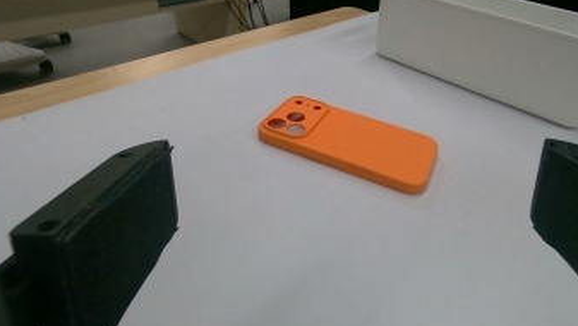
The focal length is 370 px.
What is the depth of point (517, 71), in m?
0.395
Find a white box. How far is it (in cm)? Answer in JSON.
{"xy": [537, 55], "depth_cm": 37.5}
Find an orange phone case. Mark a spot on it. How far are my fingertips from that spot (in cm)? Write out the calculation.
Where the fingertips would meet: pixel (346, 155), depth ≈ 11.4 cm
Orange phone case: pixel (366, 146), depth ≈ 31.8 cm
Forward = object depth − fingertip depth = 31.8 − 11.4 = 20.4 cm
Right of the fingertips ≈ 3.5 cm
Down from the fingertips ≈ 0.6 cm
Straight-line distance = √(forward² + right² + down²) = √(20.4² + 3.5² + 0.6²) = 20.7 cm
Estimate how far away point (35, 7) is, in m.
1.174
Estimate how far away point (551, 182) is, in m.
0.083
